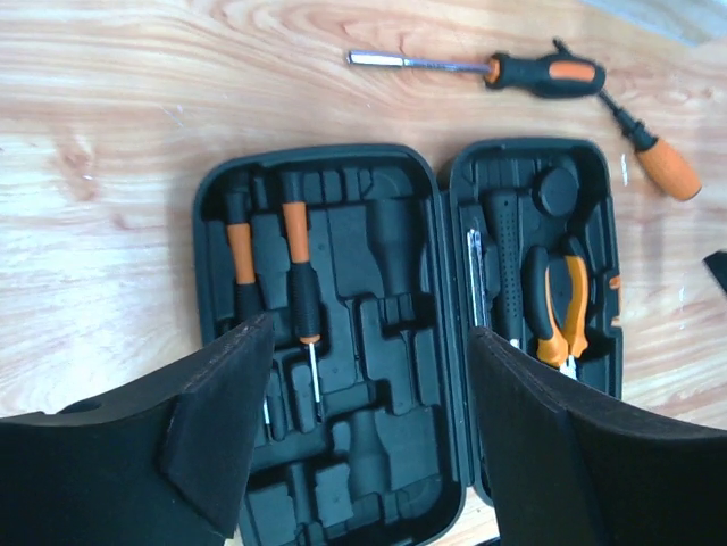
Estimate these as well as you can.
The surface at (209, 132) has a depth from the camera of 247 mm.
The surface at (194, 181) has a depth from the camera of 246 mm.
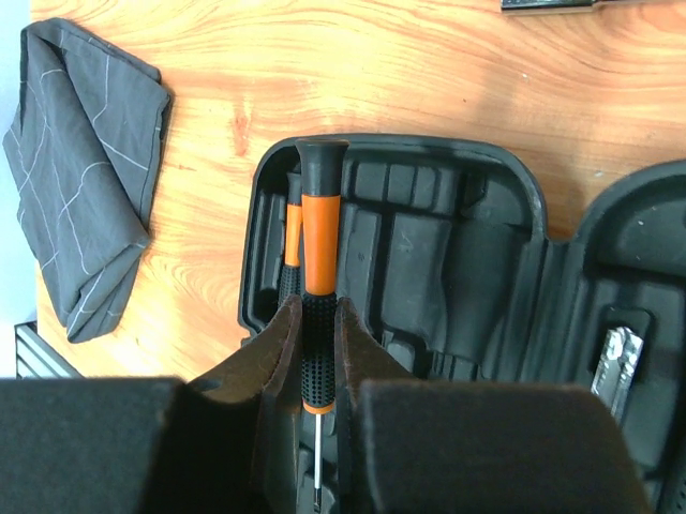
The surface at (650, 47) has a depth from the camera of 144 mm.
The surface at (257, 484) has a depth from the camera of 65 mm.
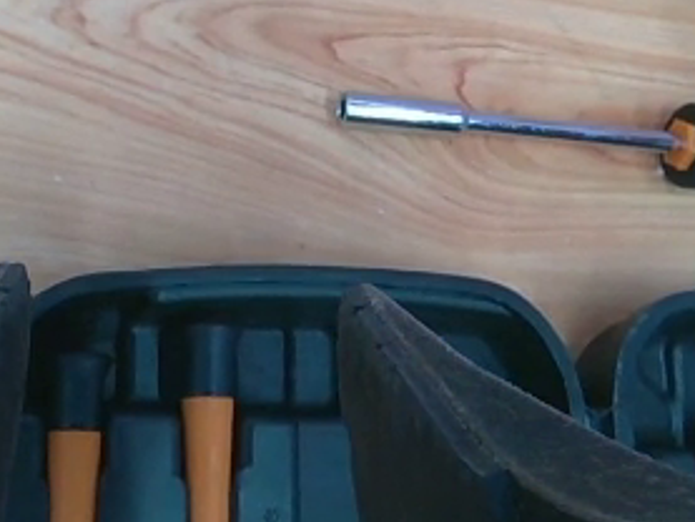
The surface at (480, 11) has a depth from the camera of 296 mm.
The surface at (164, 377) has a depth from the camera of 217 mm.
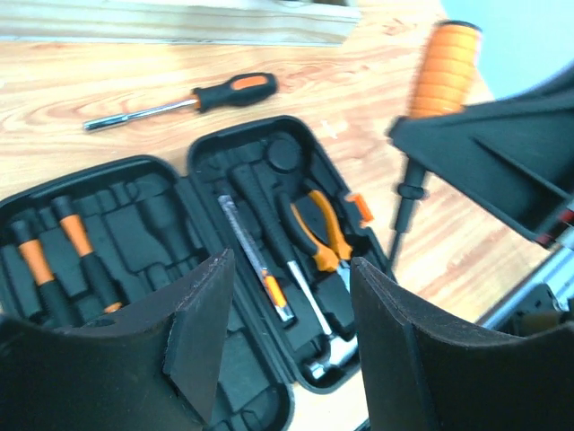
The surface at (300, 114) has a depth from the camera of 417 mm.
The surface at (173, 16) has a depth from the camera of 338 mm.
